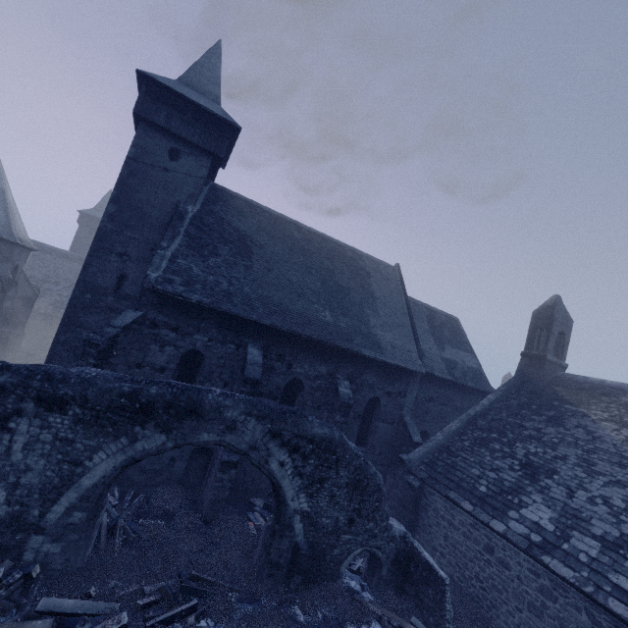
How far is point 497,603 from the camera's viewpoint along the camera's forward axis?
9.66 metres

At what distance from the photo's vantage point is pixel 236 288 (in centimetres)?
1288

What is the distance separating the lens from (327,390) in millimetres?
14156

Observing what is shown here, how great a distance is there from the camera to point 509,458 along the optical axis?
12352mm

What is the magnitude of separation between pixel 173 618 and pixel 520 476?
11.6 meters

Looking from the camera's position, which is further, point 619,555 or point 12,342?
point 12,342

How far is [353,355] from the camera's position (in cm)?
1470

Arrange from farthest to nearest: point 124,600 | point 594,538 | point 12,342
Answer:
1. point 12,342
2. point 594,538
3. point 124,600

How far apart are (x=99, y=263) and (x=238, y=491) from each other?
35.1 feet

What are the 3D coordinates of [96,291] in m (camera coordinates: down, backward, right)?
(-0.88, -12.54, -8.68)

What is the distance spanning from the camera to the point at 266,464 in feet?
27.8

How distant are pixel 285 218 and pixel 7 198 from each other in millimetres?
15851

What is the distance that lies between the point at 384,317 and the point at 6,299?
66.8ft

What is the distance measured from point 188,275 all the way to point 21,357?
17.9 m

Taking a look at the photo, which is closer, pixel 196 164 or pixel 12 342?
pixel 196 164

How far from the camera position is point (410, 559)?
9.88 m

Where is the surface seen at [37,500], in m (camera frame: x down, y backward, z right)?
(4.06, -6.82, -6.00)

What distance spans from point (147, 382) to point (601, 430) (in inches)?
622

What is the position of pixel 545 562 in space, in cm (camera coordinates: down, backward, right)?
(697, -880, 648)

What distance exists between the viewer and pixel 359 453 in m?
9.70

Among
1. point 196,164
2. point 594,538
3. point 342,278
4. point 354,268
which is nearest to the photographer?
point 594,538

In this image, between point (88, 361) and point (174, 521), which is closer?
point (88, 361)

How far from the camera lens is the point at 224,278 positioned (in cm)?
1285
